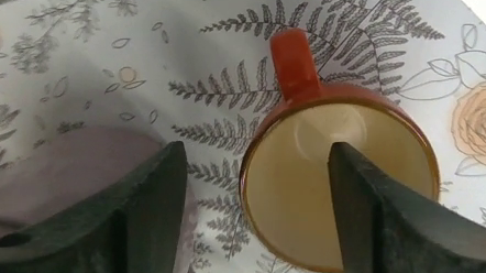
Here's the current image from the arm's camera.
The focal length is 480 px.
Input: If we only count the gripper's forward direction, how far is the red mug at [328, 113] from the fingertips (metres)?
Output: 0.008 metres.
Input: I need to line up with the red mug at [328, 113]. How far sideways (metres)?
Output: 0.022 metres to the right.
